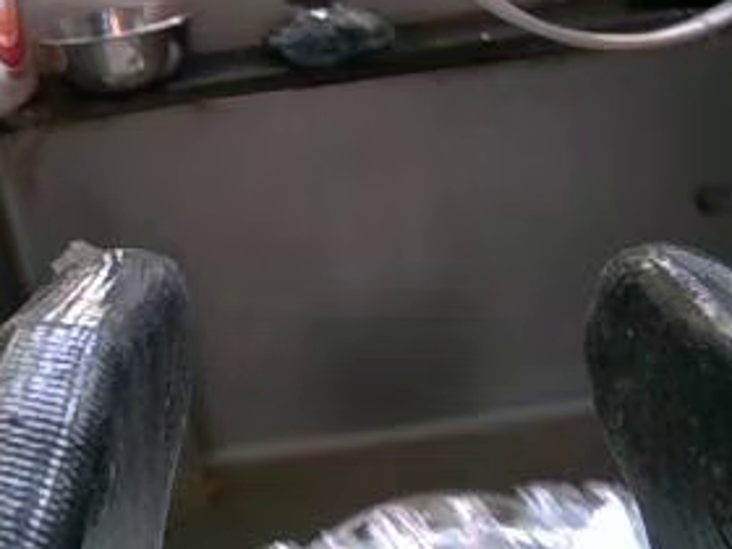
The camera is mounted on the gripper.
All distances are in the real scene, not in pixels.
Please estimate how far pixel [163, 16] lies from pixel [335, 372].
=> about 0.228 meters
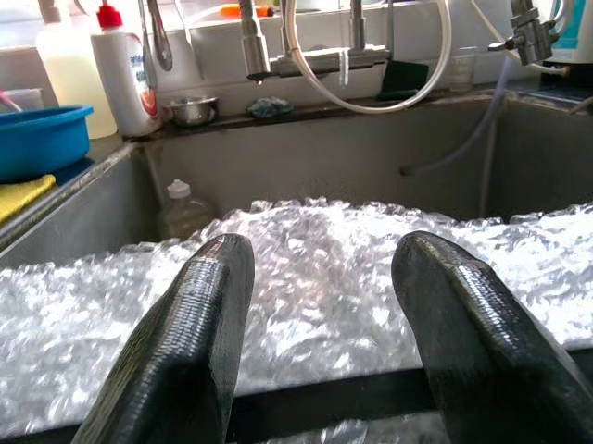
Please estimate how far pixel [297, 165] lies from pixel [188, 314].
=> about 0.515 meters
